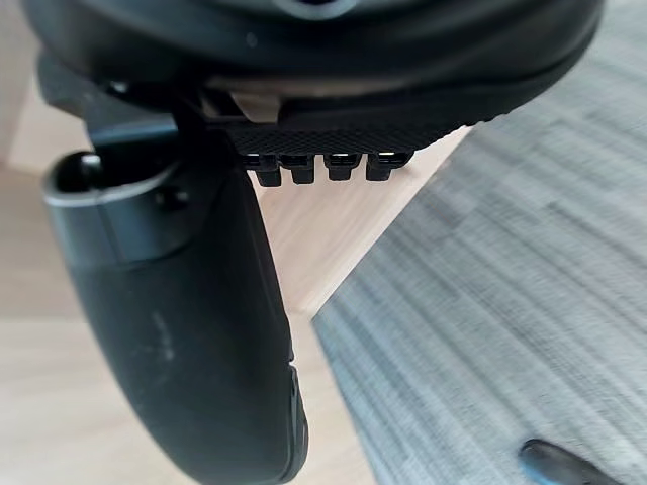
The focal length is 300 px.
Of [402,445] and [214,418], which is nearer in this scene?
[214,418]

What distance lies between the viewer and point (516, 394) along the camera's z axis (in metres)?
0.52

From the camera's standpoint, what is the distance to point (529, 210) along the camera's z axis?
55.0 cm

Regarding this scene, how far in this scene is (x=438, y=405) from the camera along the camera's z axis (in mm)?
588

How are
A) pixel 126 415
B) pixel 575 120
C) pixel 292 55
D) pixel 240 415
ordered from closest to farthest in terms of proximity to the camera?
pixel 292 55 → pixel 240 415 → pixel 126 415 → pixel 575 120

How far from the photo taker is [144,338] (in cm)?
5.2

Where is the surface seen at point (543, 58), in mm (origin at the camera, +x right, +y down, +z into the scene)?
(35, -30, 50)

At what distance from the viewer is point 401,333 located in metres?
0.66

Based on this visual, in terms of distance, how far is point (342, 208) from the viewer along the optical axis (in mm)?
723

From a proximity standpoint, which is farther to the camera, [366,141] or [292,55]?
[366,141]

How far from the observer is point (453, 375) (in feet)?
1.90

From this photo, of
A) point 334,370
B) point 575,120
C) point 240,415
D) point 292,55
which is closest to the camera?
point 292,55

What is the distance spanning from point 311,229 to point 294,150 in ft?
2.26

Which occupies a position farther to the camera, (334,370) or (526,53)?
(334,370)

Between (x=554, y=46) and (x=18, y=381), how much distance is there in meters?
0.50

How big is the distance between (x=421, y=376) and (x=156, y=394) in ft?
2.11

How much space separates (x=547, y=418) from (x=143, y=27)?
25.82 inches

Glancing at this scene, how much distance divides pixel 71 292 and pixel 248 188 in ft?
1.68

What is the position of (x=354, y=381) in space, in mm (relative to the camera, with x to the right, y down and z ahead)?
(60, 314, 705)

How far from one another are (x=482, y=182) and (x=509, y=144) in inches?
3.17

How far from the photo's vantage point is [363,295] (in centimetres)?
72.7

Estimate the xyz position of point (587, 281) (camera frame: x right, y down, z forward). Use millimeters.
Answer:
(410, 59, 484)

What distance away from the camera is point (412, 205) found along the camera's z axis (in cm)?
69.0
